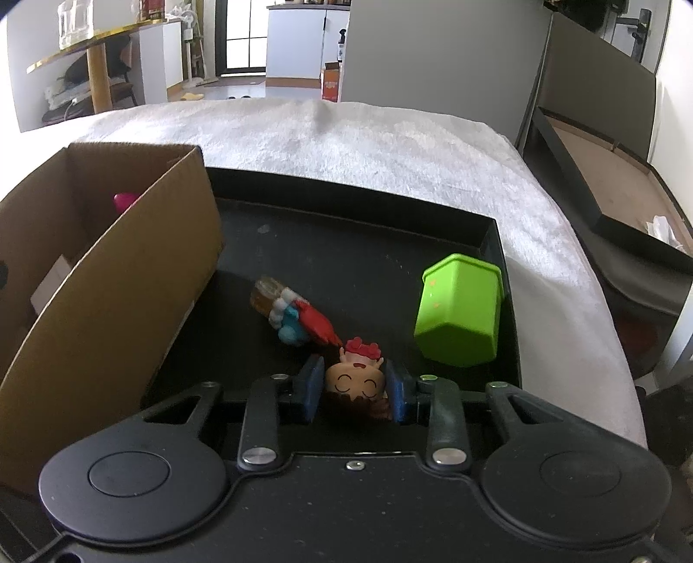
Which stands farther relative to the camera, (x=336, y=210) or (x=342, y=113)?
(x=342, y=113)

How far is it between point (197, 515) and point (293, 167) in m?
0.381

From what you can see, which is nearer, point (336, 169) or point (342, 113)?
point (336, 169)

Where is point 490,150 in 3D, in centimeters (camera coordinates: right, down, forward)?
(22.0, -21.9, 45.8)

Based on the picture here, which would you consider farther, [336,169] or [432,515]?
[336,169]

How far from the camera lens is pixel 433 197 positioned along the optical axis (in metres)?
0.342

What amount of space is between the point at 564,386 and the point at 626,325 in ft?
1.069

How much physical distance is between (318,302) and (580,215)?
1.409ft

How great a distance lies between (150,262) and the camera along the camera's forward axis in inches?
5.30

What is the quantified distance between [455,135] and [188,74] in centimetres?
312.6

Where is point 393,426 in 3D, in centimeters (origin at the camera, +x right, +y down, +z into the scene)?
(2.1, 7.7, 16.4)

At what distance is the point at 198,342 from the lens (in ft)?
0.613

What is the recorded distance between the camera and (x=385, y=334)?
207 millimetres

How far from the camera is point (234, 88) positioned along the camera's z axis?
229.0 centimetres

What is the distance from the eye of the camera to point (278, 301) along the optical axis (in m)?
0.182

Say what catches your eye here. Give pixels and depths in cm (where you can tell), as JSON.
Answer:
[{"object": "small cartoon figurine", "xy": [357, 376], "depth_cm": 12.6}, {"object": "dark board", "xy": [607, 208]}, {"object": "lime green cup", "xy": [458, 307], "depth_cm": 17.1}, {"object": "cardboard box", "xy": [129, 269], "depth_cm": 12.1}, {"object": "black tray", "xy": [368, 256], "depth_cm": 25.4}]

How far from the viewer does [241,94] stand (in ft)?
7.087

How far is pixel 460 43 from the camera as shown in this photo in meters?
1.110
